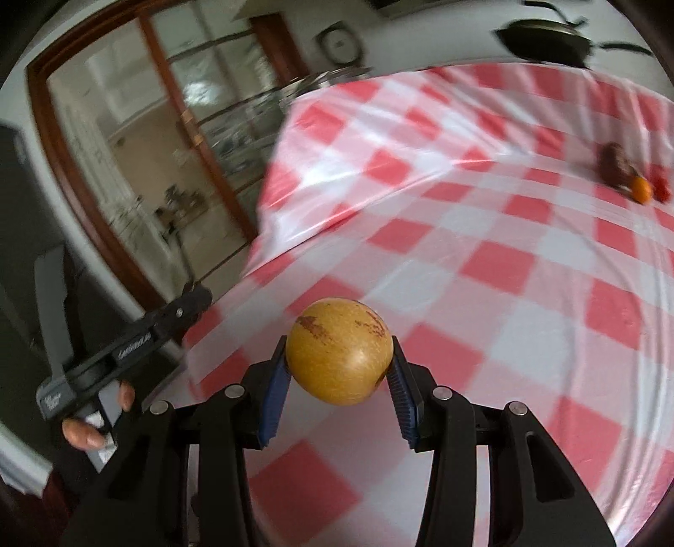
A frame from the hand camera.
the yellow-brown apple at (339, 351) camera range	9.2 cm
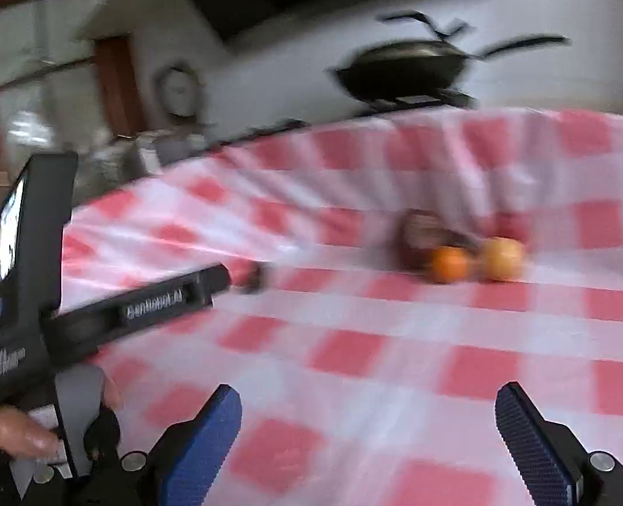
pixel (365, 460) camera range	19.0 cm
